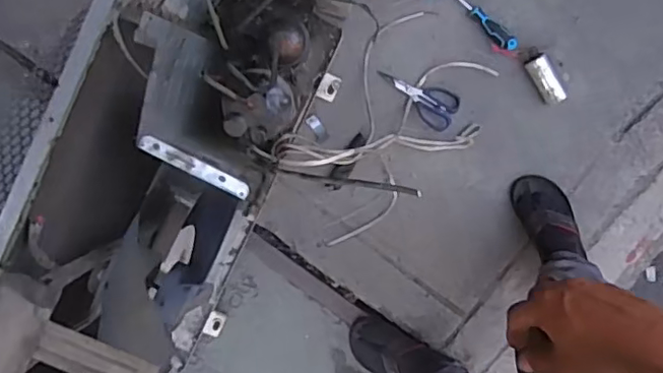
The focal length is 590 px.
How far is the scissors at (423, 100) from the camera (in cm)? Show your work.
Edge pixels: (378, 72), (455, 115)
Real size across the line of sight: about 17.7 cm
Apparent size = sqrt((455 - 378)^2 + (115 - 72)^2) = 88 px
Distance from the camera = focal length * real size / apparent size = 590 * 17.7 / 88 = 118.7 cm
